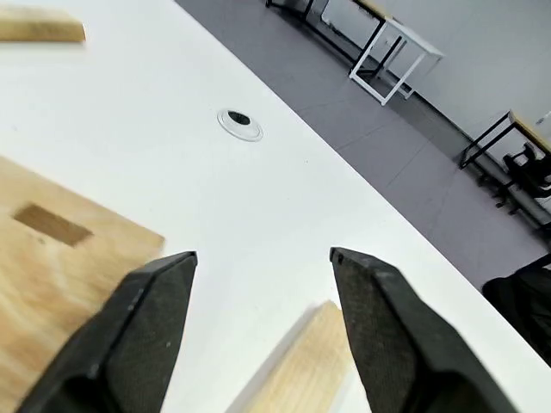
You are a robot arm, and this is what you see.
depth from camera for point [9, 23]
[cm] 23.0
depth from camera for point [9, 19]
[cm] 23.0
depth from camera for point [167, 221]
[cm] 20.6
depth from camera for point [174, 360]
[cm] 7.9
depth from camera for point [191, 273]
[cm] 9.6
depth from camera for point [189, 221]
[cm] 21.6
